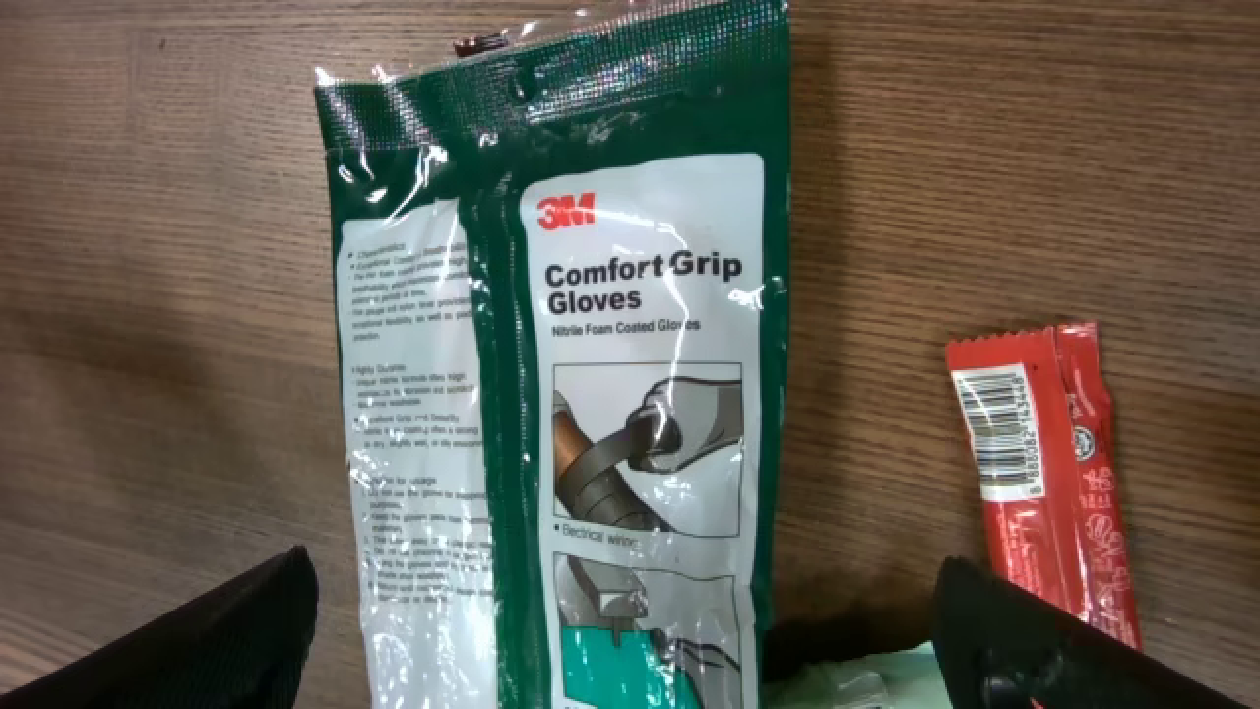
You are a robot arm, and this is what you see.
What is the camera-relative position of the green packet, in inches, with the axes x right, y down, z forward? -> (-0.6, -1.8, 6.3)
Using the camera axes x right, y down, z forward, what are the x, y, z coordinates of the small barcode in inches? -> (3.5, 0.4, 6.0)
